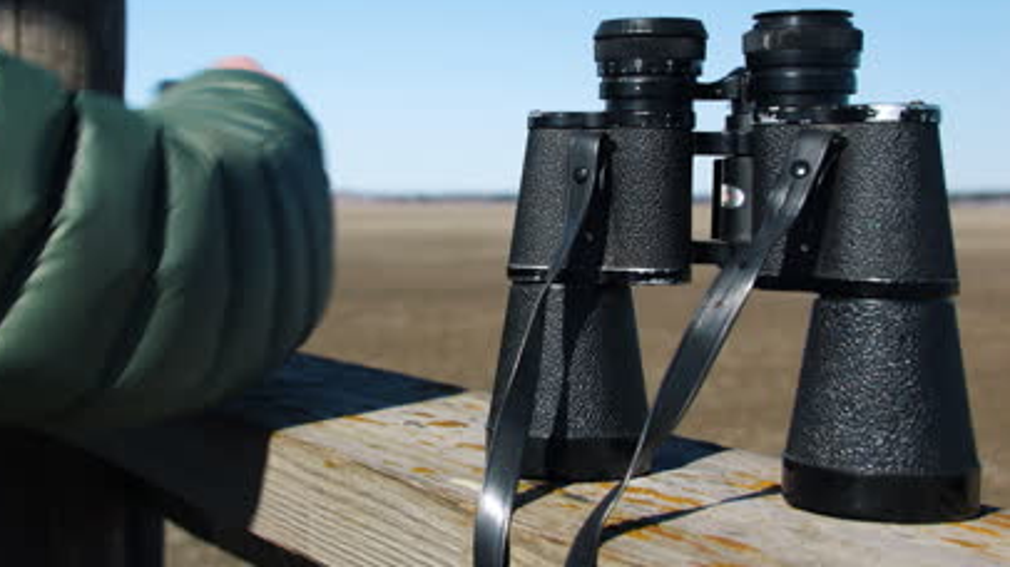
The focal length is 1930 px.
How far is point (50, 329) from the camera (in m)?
0.63
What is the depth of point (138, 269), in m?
0.65
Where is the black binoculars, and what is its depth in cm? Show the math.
Position in the image: (819, 249)
Edge pixels: (531, 115), (978, 468)
Size in pixels = sqrt((978 - 531)^2 + (468 - 115)^2) = 570 px
True size ≈ 19.8 cm
Distance from the camera = focal length * true size / size in pixels = 1930 * 19.8 / 570 = 67.0 cm
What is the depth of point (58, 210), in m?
0.64
